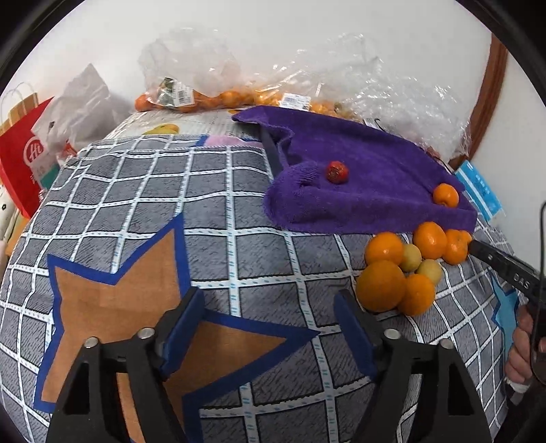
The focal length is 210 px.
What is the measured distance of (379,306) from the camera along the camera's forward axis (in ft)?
0.372

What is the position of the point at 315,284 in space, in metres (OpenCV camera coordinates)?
(0.030, 0.031, 0.133)

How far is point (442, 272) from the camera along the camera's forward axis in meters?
0.160

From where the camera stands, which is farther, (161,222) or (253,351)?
(161,222)

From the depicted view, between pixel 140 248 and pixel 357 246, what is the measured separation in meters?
0.166

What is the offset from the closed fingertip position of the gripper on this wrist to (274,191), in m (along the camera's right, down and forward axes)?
(0.004, -0.066, 0.009)

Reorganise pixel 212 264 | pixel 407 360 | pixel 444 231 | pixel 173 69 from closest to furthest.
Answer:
1. pixel 407 360
2. pixel 212 264
3. pixel 444 231
4. pixel 173 69

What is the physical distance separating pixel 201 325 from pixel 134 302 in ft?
0.147

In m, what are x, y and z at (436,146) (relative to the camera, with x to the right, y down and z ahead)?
(0.445, -0.242, 0.389)

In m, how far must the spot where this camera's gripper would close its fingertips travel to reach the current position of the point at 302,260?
0.032

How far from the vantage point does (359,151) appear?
0.947 feet

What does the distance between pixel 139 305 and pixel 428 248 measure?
23.9cm

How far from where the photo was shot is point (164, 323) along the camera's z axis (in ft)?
0.245

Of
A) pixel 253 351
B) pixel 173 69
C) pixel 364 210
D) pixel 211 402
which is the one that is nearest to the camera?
pixel 211 402

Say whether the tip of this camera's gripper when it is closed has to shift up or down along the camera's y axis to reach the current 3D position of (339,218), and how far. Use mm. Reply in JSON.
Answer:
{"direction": "up", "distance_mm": 48}

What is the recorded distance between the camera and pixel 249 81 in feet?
1.148

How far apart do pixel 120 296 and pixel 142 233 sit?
0.168 feet

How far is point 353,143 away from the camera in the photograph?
30.2cm

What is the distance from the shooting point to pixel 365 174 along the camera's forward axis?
0.240 metres

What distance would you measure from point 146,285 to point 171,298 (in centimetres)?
1.9

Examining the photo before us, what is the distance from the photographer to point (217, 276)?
0.125 metres

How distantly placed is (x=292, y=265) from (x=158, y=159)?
181mm

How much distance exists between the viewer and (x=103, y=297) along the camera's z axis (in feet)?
0.321

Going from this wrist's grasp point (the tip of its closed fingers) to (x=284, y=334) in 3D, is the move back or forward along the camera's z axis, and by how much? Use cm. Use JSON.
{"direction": "back", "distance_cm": 2.3}

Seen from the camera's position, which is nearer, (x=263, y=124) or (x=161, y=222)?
(x=161, y=222)

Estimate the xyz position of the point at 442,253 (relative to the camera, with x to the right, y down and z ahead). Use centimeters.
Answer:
(17.3, 1.7, 15.8)

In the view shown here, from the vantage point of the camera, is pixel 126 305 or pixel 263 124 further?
pixel 263 124
